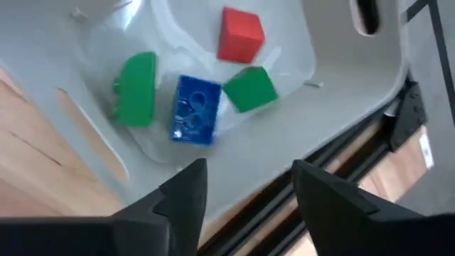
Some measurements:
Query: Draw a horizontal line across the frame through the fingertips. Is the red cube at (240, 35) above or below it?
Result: In the frame, the red cube at (240, 35) is above the fingertips.
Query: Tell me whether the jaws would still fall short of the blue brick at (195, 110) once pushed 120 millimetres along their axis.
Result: no
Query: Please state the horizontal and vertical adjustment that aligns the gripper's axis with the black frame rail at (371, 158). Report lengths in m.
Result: The sideways and vertical offset from the gripper's axis to the black frame rail at (371, 158) is 0.159 metres right and 0.074 metres down.
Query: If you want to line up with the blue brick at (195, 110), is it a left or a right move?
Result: Measured against the claw, the blue brick at (195, 110) lies left.
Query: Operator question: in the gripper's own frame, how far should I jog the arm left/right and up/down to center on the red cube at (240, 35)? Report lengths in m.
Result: The in-plane displacement from the gripper axis to the red cube at (240, 35) amounts to 0.004 metres left and 0.061 metres up.
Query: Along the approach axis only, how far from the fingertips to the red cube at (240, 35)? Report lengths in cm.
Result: Projected onto the approach axis, the distance from the fingertips to the red cube at (240, 35) comes to 8.7 centimetres.
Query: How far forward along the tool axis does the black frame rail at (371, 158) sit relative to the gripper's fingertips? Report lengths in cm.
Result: The forward distance from the fingertips along the gripper's axis to the black frame rail at (371, 158) is 15.2 centimetres.
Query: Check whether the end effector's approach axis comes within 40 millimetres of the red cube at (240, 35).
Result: no
